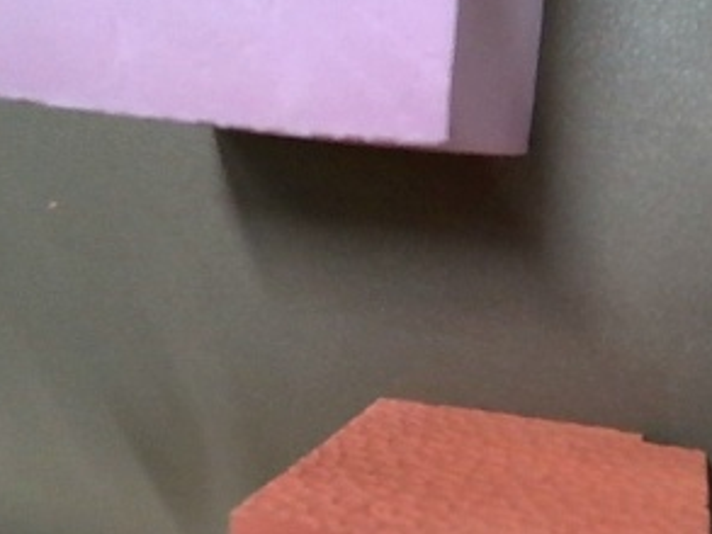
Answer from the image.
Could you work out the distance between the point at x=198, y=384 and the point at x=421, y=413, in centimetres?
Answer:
4.6 cm
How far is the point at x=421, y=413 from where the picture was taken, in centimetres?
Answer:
16.6 cm
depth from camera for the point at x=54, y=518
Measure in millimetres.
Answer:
201 mm
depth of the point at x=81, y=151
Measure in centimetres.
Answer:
19.1 cm
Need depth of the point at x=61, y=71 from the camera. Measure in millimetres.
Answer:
120 mm
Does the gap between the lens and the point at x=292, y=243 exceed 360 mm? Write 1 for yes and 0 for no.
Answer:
0
